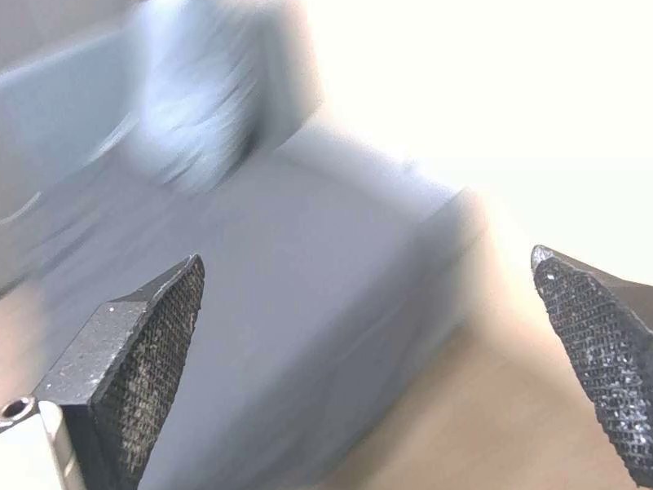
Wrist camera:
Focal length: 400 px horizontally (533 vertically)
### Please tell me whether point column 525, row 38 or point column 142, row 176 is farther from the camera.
point column 142, row 176

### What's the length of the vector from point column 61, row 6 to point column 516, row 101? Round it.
56 in

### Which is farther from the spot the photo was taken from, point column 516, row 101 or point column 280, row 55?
point column 280, row 55

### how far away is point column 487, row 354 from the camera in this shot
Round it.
33 in

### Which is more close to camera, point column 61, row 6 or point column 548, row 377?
point column 548, row 377

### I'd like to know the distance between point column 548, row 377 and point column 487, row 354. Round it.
5 in

